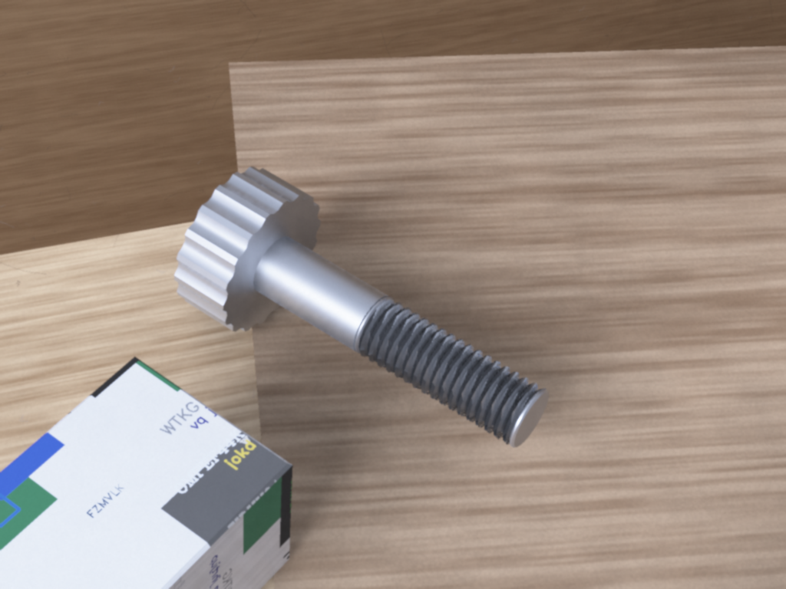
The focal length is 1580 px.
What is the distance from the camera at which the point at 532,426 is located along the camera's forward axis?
1.206ft

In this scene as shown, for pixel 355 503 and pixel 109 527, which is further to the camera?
pixel 355 503

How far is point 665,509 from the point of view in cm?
37.3

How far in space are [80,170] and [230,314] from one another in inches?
20.27

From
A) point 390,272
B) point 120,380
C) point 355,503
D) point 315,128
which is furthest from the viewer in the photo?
point 315,128

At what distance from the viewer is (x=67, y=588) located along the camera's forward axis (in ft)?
1.002

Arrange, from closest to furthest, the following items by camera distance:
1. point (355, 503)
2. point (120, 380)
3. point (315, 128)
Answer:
point (120, 380) → point (355, 503) → point (315, 128)

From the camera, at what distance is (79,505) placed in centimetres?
31.8

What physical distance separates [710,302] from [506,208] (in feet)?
0.200

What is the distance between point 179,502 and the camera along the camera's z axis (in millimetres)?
320

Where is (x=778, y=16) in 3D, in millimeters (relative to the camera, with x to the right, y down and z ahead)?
(232, -167, 952)

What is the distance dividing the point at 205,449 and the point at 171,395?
0.016 m

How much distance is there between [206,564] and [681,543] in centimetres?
11.6

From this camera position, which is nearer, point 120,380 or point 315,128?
point 120,380

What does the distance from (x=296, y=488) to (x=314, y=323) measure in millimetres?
40

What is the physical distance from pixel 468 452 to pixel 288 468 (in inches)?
2.59

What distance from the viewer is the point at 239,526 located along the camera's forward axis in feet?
1.055

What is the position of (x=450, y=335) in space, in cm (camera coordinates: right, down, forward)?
(1.4, 1.0, 37.0)

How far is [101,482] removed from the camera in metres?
0.322

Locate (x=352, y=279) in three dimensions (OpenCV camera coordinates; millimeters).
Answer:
(-10, -4, 379)

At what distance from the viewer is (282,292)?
0.381 metres

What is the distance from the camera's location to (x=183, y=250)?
379 millimetres
